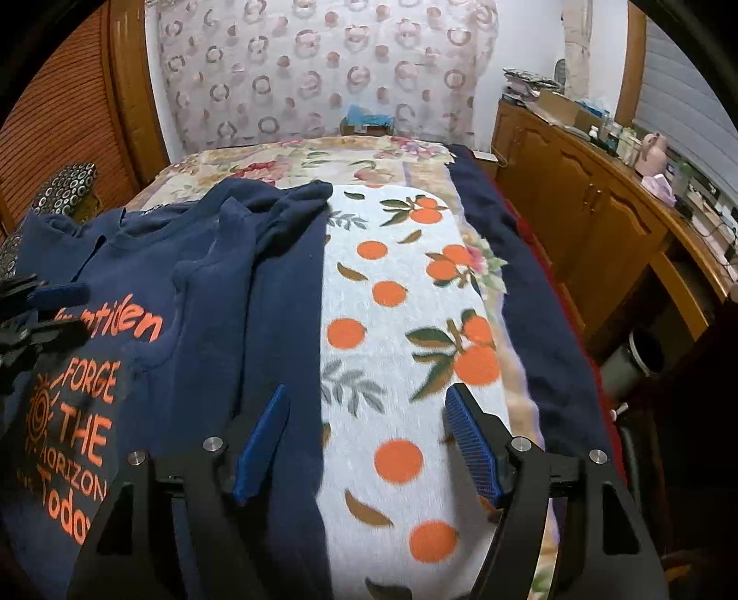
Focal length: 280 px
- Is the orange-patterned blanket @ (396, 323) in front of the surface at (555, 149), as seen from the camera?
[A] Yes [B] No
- A
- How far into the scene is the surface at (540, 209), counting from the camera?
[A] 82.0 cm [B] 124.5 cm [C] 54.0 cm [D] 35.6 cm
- B
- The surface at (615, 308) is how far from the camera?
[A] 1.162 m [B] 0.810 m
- B
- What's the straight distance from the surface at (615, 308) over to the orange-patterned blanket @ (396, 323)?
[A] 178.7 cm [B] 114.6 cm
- B
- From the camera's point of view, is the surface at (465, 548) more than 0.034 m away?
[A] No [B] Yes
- B
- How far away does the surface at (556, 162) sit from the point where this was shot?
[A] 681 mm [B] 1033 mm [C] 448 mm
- B
